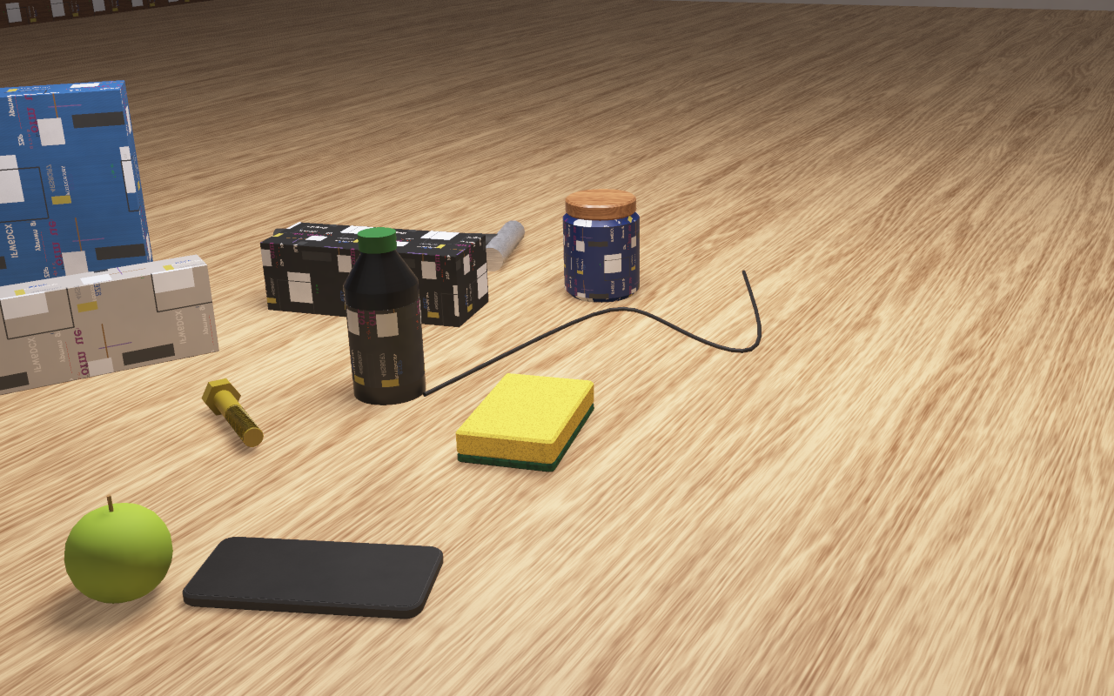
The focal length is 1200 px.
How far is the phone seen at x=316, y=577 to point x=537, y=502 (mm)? roughly 164 mm
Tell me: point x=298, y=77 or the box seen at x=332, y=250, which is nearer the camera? the box seen at x=332, y=250
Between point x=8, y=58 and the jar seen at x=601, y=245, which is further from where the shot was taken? point x=8, y=58
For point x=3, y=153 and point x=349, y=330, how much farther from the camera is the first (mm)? roughly 201 mm
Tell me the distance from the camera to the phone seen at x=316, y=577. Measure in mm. roughly 712 mm
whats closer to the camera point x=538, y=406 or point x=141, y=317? point x=538, y=406
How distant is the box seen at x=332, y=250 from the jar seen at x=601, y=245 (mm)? roughly 257 mm
